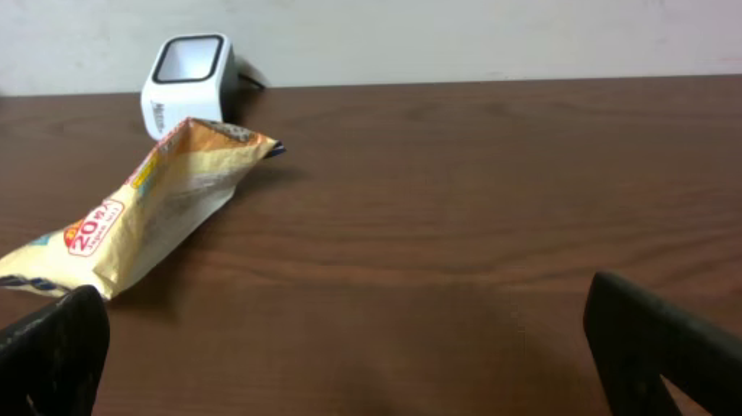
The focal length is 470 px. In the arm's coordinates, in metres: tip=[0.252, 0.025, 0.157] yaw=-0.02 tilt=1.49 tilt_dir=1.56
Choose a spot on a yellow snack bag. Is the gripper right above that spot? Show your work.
Yellow snack bag: pixel (104, 250)
Where the gripper would land: below the picture
Gap right in the picture ~ -0.150 m
Gap up in the picture ~ 0.149 m
Picture right, in the arm's axes = (cos(yaw), sin(yaw)) = (cos(-0.02), sin(-0.02)) = (1.000, -0.020)
Picture up, in the arm's axes = (-sin(yaw), cos(yaw)) = (0.020, 1.000)
Move = gap right * picture right + gap up * picture up = -0.150 * (1.000, -0.020) + 0.149 * (0.020, 1.000) = (-0.147, 0.152) m
Target = tip + move = (0.252, 0.025) + (-0.147, 0.152) = (0.105, 0.177) m
Length of the move = sqrt((-0.147)**2 + 0.152**2) = 0.211 m
Lined up (within 0.02 m)? 0.211 >= 0.02, so no
